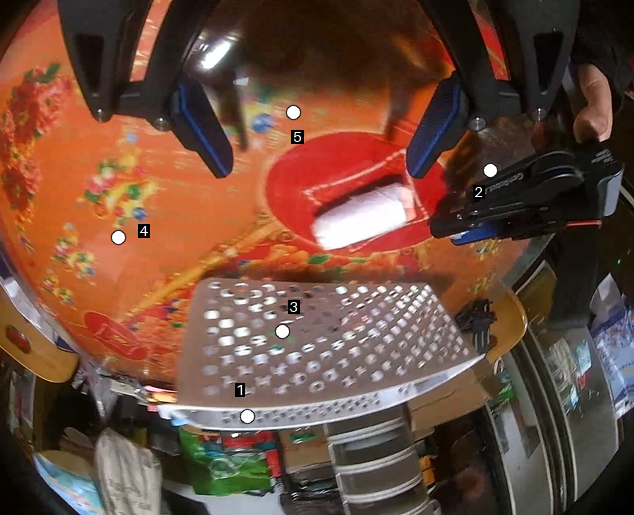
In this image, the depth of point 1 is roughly 25.9 cm.
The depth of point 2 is 19.1 cm.
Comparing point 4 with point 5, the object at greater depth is point 4.
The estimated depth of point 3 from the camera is 17.1 cm.
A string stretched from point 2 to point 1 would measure 41.1 cm.
